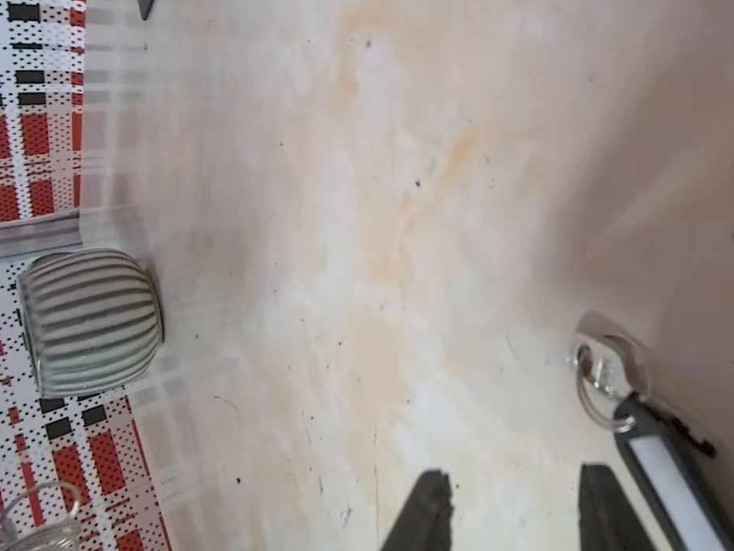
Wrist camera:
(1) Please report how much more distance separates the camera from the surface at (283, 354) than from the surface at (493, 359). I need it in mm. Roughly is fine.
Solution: 136 millimeters
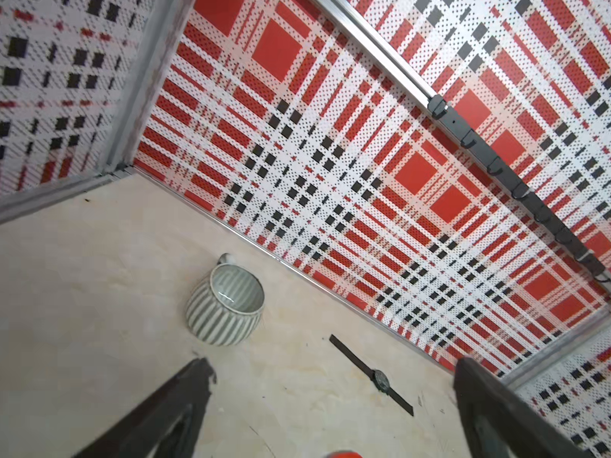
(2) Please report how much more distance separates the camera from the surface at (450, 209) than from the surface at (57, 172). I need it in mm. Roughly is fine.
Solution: 95 millimeters
